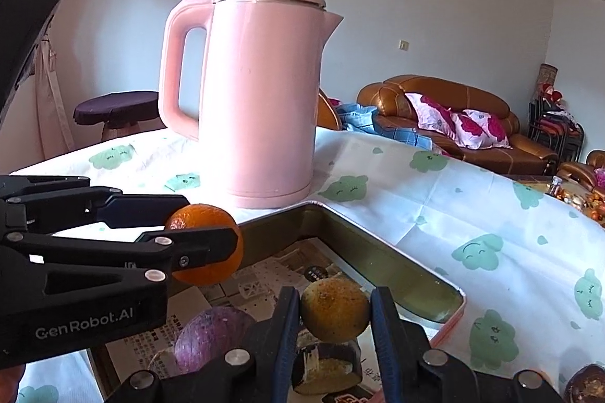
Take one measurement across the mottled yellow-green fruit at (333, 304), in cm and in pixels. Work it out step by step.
Physical size ~ 2.5 cm
Endpoints: (327, 278), (343, 342)
Size in pixels = sqrt((343 - 327)**2 + (342 - 278)**2) = 66 px
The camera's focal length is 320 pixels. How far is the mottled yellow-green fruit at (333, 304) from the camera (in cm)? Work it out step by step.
Depth = focal length * physical size / size in pixels = 320 * 2.5 / 66 = 12.1 cm
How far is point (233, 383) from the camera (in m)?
0.069
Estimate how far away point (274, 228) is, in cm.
24.7
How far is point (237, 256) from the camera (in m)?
0.167
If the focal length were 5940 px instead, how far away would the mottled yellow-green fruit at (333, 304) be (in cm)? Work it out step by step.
Depth = focal length * physical size / size in pixels = 5940 * 2.5 / 66 = 225.0 cm
